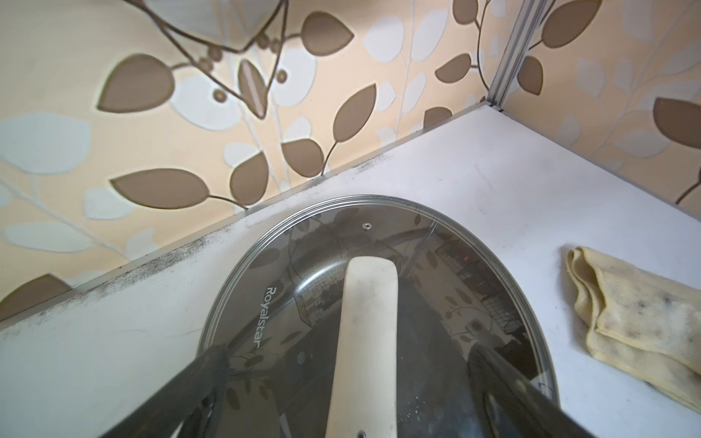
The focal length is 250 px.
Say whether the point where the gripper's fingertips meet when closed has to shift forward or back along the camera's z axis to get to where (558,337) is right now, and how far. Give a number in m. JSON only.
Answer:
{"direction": "forward", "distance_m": 0.207}

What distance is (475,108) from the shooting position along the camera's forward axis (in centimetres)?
63.1

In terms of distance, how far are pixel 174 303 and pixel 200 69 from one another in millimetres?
293

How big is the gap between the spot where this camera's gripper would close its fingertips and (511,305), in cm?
21.6

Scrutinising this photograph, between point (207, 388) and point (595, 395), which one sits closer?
point (207, 388)

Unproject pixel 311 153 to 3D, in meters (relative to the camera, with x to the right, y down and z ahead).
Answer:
(-0.073, -0.116, 0.463)

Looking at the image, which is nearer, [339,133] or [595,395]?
[595,395]

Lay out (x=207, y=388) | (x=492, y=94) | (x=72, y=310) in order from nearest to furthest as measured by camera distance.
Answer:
(x=207, y=388) < (x=72, y=310) < (x=492, y=94)

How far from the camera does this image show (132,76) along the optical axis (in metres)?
0.27

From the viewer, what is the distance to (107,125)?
0.933 feet

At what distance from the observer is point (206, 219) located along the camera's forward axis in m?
0.43

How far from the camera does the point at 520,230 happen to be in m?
0.39

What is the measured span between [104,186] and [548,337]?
1.960 feet

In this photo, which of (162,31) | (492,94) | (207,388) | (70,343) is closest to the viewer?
(207,388)

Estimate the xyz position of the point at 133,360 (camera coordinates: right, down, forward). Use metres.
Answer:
(-0.268, 0.164, 0.301)

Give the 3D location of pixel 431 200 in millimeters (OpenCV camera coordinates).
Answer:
(145, -30, 436)

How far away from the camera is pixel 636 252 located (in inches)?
14.27

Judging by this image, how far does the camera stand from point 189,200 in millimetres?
394

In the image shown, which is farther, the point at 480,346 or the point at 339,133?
the point at 339,133

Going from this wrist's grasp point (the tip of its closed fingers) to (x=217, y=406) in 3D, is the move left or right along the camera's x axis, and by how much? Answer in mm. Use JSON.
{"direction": "left", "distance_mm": 48}

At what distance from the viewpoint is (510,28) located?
0.55 m

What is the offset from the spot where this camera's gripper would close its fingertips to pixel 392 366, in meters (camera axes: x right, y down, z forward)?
(0.029, 0.042, 0.068)

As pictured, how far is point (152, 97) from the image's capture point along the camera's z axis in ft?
0.95

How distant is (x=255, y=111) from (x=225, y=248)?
0.20m

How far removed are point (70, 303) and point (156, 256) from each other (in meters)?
0.11

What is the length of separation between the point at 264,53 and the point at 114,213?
0.30m

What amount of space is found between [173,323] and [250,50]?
0.35m
